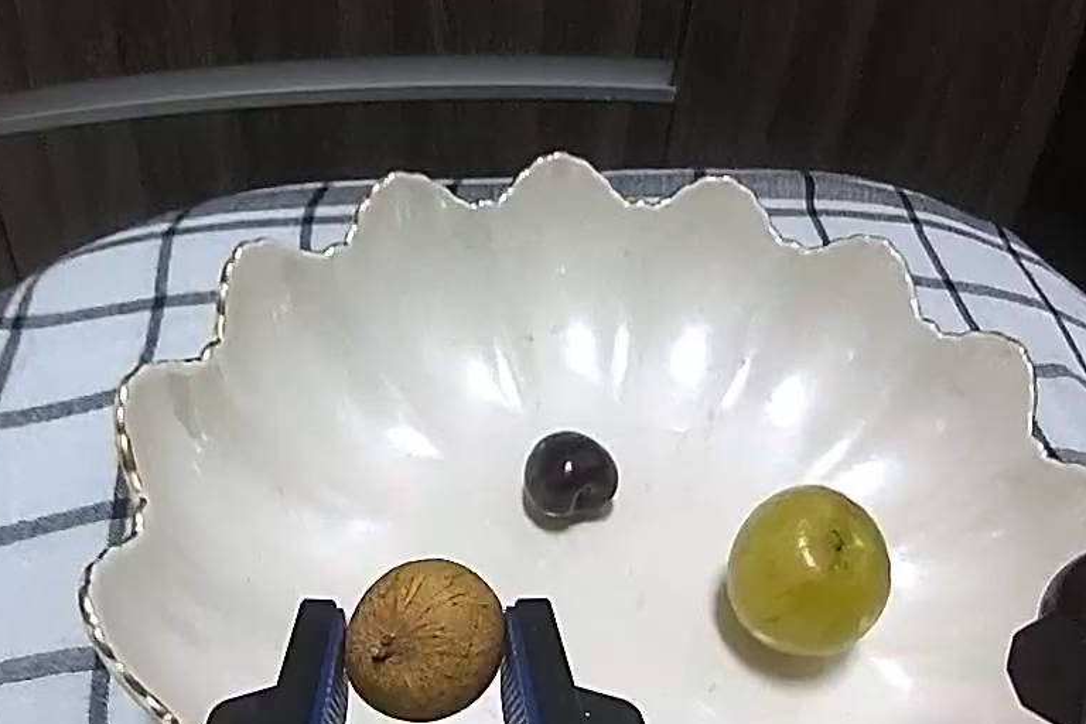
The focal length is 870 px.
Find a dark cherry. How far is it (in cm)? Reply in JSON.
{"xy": [569, 480], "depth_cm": 26.1}
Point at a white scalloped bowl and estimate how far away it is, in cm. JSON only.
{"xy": [290, 406], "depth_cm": 26.6}
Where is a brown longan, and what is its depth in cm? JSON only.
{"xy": [424, 639], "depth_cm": 11.2}
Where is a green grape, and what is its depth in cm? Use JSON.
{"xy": [806, 569], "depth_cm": 21.1}
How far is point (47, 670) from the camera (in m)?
0.23
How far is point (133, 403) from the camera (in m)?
0.21
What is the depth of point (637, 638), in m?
0.24
